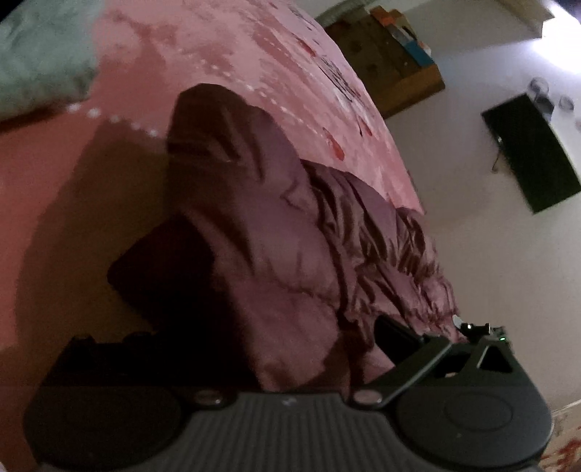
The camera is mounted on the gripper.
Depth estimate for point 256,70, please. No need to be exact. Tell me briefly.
11 inches.
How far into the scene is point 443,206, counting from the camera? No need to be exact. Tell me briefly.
57 inches from the camera.
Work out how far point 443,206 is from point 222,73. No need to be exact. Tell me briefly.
roughly 63 inches
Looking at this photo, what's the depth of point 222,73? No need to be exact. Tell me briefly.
Around 9 inches.
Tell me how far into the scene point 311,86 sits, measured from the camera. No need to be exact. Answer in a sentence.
The camera is 16 inches from point 311,86.
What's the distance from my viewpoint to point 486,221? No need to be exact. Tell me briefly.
Somewhere near 50 inches.
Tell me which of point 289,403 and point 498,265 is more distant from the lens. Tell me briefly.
point 498,265
